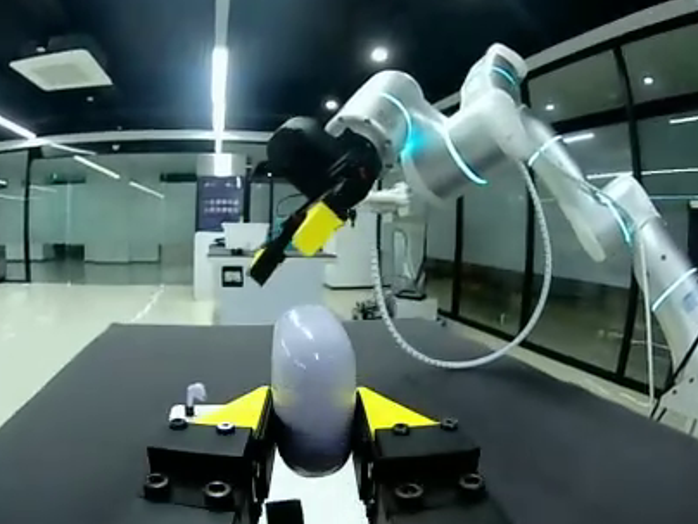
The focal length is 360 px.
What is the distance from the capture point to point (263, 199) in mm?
4539

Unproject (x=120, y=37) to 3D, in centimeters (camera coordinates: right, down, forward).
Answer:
(-189.2, -189.5, 217.3)

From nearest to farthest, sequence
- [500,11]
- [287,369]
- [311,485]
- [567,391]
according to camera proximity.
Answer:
[287,369]
[311,485]
[567,391]
[500,11]

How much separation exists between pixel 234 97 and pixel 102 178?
2113mm

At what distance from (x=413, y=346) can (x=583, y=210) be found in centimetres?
43.2

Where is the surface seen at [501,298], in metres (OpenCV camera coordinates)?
(1.385, 0.330, 3.083)

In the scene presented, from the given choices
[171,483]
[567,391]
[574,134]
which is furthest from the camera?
[574,134]

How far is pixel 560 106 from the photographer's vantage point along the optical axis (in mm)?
2361

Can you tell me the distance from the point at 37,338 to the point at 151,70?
2652mm

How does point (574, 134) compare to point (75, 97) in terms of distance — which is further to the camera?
point (75, 97)

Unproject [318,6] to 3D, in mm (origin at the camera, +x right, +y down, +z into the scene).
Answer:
(-195, -1908, 2228)

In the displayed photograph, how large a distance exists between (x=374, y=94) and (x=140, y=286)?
4.645 meters

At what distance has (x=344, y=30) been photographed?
2.561m

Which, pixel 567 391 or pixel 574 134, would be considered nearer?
pixel 567 391

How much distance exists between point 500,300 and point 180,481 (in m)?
3.359

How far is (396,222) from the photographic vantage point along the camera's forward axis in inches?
133.01

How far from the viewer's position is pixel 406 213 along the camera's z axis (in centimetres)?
321.2

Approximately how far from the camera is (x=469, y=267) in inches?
139.40

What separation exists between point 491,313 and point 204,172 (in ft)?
12.053

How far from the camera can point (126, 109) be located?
138.51 inches

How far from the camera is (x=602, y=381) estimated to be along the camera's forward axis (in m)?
1.884

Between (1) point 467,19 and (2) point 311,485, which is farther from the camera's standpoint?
(1) point 467,19

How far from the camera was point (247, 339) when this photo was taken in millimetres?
614
